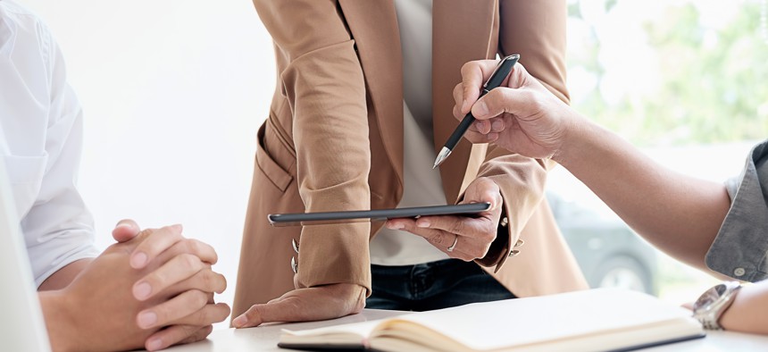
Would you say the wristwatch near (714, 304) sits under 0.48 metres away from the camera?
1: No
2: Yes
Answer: 1
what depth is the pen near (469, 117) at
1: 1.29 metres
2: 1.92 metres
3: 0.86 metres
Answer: 1
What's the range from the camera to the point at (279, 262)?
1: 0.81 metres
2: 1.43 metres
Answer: 2
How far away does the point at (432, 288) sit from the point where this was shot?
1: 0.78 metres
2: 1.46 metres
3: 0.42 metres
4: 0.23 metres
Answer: 2
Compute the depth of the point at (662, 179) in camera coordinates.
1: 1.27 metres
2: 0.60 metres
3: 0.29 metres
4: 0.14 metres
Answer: 1
